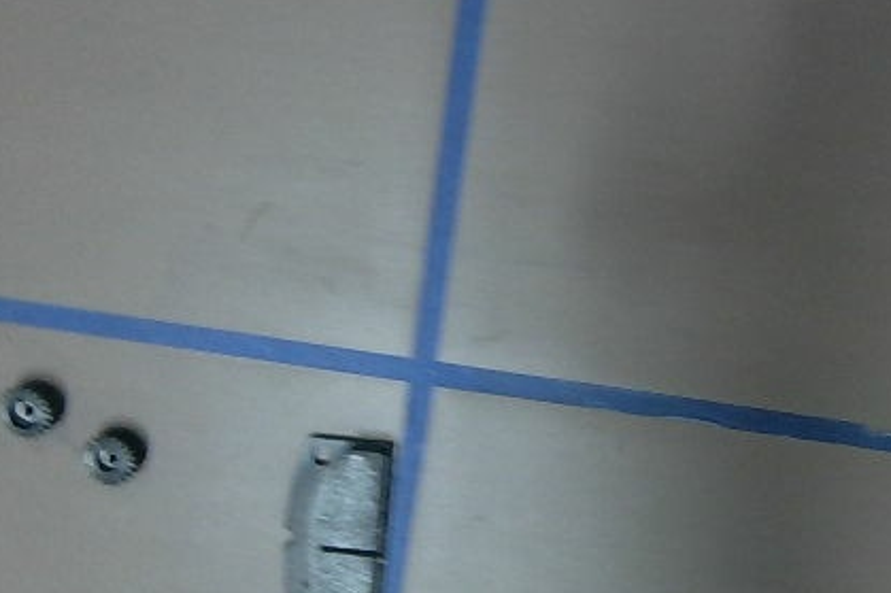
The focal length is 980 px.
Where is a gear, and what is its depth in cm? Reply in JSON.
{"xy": [118, 451], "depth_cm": 39.7}
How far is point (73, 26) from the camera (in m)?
0.359
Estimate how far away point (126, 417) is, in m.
0.397
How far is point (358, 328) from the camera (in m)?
0.387
